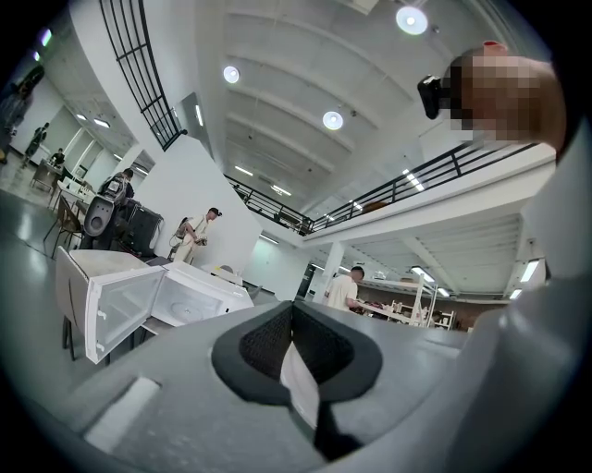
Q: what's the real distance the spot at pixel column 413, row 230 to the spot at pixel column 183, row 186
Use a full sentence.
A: The distance separating the spot at pixel column 413, row 230 and the spot at pixel column 183, row 186 is roughly 4.60 meters.
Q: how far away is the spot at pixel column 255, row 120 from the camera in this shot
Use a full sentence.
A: From the lens, the spot at pixel column 255, row 120 is about 3.85 meters away.
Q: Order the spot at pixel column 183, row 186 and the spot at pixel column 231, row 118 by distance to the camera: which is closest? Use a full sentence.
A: Of the spot at pixel column 183, row 186 and the spot at pixel column 231, row 118, nearest the camera position is the spot at pixel column 183, row 186.
